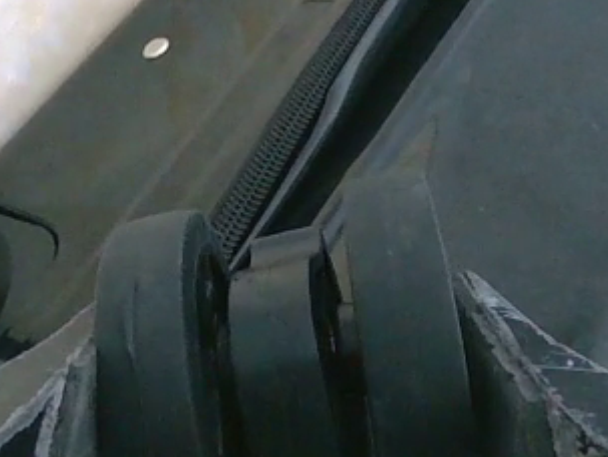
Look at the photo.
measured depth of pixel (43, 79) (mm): 275
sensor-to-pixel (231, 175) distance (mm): 219
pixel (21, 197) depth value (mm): 245
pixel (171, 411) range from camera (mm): 86
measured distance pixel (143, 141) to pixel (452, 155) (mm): 98
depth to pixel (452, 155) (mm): 209
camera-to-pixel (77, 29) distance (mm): 281
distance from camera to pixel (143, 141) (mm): 247
